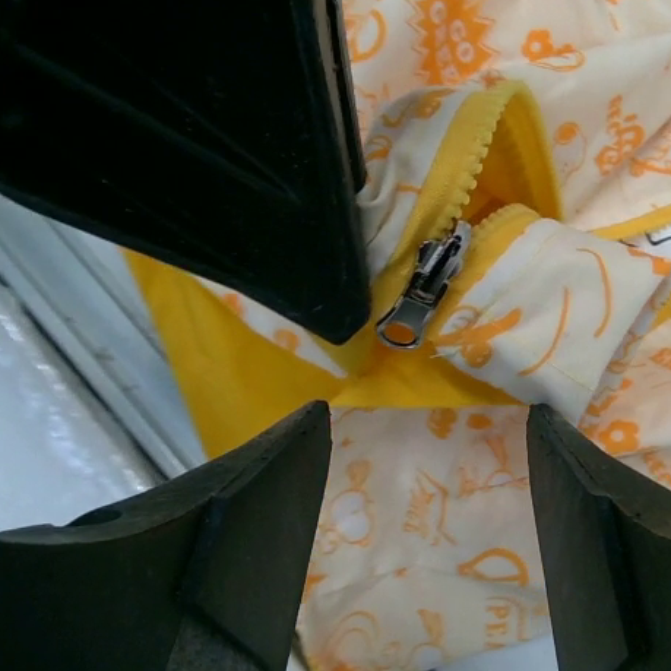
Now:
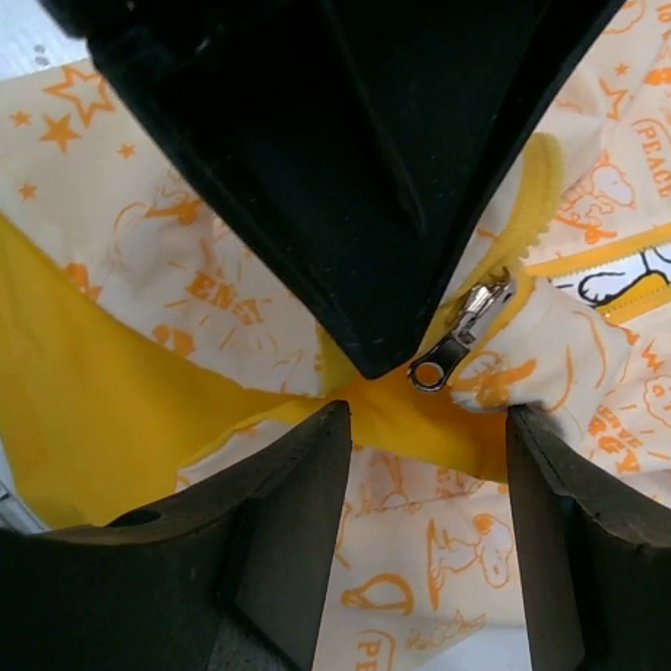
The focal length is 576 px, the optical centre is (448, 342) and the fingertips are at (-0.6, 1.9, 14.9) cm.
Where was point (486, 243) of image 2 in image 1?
[409, 197]
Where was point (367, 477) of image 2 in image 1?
[468, 457]
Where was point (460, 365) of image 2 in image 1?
[430, 322]
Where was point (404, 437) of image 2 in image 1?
[425, 398]
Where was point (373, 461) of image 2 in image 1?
[473, 441]
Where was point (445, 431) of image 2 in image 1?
[461, 393]
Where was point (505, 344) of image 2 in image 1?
[482, 296]
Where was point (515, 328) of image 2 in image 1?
[492, 278]
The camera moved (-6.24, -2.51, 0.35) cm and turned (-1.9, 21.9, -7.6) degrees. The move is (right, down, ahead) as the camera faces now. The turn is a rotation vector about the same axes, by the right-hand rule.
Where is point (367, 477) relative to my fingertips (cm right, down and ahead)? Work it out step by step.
In image 1: (468, 457)
Lens distortion: small
Corrected for the turn = (468, 457) rotated by (1.9, -21.9, 7.6) degrees = (225, 431)
Disparity in x = 225 − 367 = -142 px
Pixels from centre = 225 − 448 = -223 px
Depth = (focal length × move right − pixels from centre × move ahead) / disparity = (576 × (-6.24) − (-223) × 0.35) / (-142) = (-3594.24 − (-78.05)) / (-142) = -3516.19 / (-142) = 24.8 cm
Right of the camera = (x − centre x) × depth / focal length = (367 − 448) × 24.8 / 576 = -3.5 cm
Down from the camera = (y − centre y) × depth / focal length = (477 − 342) × 24.8 / 576 = 5.8 cm
From the fingertips = (right, down, depth) − fingertips = (-3.5, 5.8, 24.8) − (-0.6, 1.9, 14.9) = (-2.9, 3.9, 9.9) cm
Between the fingers? no
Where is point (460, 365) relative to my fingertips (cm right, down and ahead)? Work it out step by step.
In image 1: (430, 322)
Lens distortion: small
Corrected for the turn = (430, 322) rotated by (1.9, -21.9, 7.6) degrees = (200, 282)
Disparity in x = 200 − 460 = -260 px
Pixels from centre = 200 − 448 = -248 px
Depth = (focal length × move right − pixels from centre × move ahead) / disparity = (576 × (-6.24) − (-248) × 0.35) / (-260) = (-3594.24 − (-86.8)) / (-260) = -3507.44 / (-260) = 13.5 cm
Right of the camera = (x − centre x) × depth / focal length = (460 − 448) × 13.5 / 576 = 0.3 cm
Down from the camera = (y − centre y) × depth / focal length = (365 − 342) × 13.5 / 576 = 0.5 cm
From the fingertips = (right, down, depth) − fingertips = (0.3, 0.5, 13.5) − (-0.6, 1.9, 14.9) = (0.9, -1.4, -1.4) cm
Between the fingers? no
